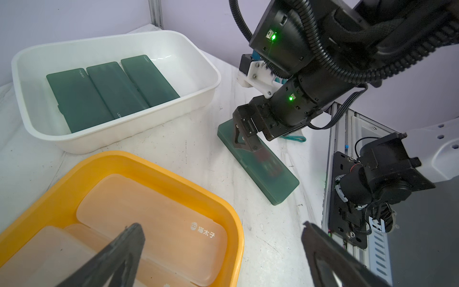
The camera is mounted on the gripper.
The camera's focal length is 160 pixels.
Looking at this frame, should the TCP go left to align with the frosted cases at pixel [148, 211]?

Yep.

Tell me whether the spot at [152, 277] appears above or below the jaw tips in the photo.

The spot at [152, 277] appears below the jaw tips in the photo.

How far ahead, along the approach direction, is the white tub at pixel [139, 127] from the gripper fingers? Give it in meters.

That'd be 0.236 m.

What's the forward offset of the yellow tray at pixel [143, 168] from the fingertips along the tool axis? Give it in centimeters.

Roughly 13.8 cm.

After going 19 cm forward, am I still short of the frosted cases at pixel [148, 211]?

Nope.

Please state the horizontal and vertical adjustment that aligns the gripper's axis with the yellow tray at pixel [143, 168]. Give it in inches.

The alignment correction needed for the yellow tray at pixel [143, 168] in the tool frame is 4.9 in to the left and 2.2 in down.

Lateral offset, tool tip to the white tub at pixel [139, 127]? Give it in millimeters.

Roughly 172 mm to the left for the white tub at pixel [139, 127].

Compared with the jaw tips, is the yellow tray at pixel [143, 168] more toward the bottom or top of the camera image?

The yellow tray at pixel [143, 168] is closer to the top edge than the jaw tips.

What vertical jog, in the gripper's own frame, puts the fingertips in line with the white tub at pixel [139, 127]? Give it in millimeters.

The up/down move of the end effector in its own frame that lines it up with the white tub at pixel [139, 127] is 34 mm down.

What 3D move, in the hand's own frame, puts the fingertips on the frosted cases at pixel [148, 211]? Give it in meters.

In the end effector's own frame, reaching the frosted cases at pixel [148, 211] takes a move of 0.116 m to the left, 0.109 m down and 0.110 m forward.

